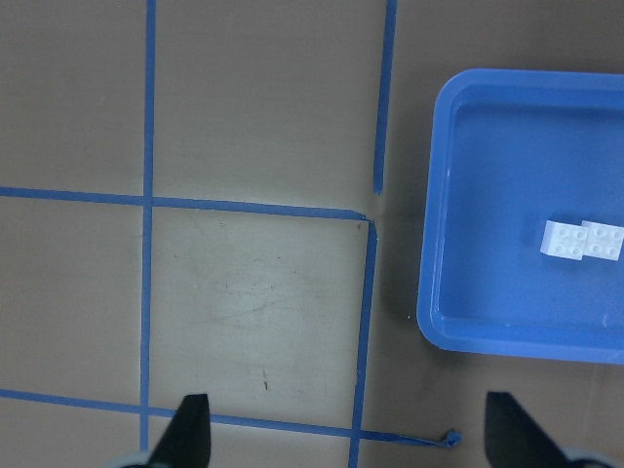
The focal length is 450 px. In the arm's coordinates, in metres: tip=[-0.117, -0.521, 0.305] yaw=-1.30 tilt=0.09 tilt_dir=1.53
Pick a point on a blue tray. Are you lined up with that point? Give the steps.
Blue tray: at (527, 145)
Spot straight below the gripper: (353, 264)
Gap right in the picture ≈ 0.170 m
Gap up in the picture ≈ 0.117 m
Picture right, in the arm's axes = (cos(yaw), sin(yaw)) = (cos(-1.30), sin(-1.30)) = (0.267, -0.964)
Picture up, in the arm's axes = (-sin(yaw), cos(yaw)) = (0.964, 0.267)
Move = gap right × picture right + gap up × picture up = 0.170 × (0.267, -0.964) + 0.117 × (0.964, 0.267) = (0.158, -0.133) m
Target = tip + move = (-0.117, -0.521) + (0.158, -0.133) = (0.041, -0.654) m
Length of the move = √(0.158² + (-0.133)²) = 0.207 m
Lined up (within 0.02 m)? 0.207 ≥ 0.02, so no
